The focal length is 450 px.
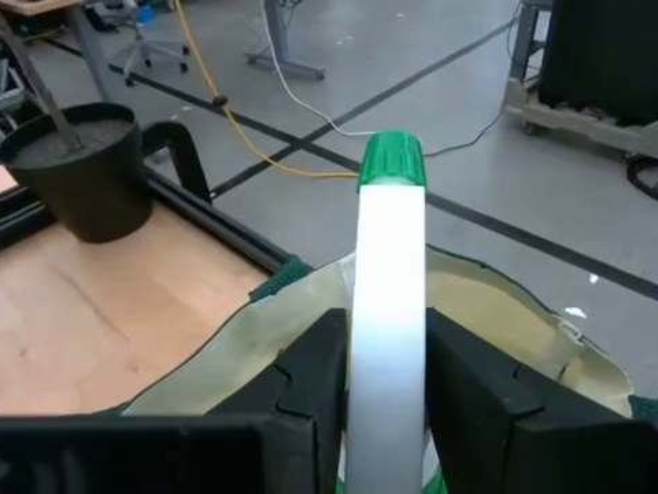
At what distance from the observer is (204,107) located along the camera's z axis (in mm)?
2625

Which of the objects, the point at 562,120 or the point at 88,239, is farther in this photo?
the point at 562,120

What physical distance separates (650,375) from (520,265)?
1.578 ft

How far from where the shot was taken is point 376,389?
0.270 ft

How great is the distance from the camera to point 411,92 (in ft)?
8.32

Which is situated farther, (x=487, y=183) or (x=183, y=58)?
(x=183, y=58)

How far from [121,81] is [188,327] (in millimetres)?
3200

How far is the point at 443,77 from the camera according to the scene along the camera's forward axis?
2657 millimetres

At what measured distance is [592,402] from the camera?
0.200 feet

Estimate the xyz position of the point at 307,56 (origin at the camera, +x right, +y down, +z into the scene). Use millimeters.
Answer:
(-147, -1323, 3079)

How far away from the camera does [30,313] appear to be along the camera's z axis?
1.226ft

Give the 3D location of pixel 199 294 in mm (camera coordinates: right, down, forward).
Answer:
(-109, 40, 374)

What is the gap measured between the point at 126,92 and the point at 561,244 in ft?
8.95

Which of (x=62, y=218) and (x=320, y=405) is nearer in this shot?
(x=320, y=405)

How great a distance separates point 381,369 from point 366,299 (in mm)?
14

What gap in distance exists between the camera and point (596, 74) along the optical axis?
1.79m

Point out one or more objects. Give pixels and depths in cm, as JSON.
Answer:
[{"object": "green sprayer", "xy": [390, 297], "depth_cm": 8.8}]

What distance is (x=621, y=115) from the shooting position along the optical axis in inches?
71.58
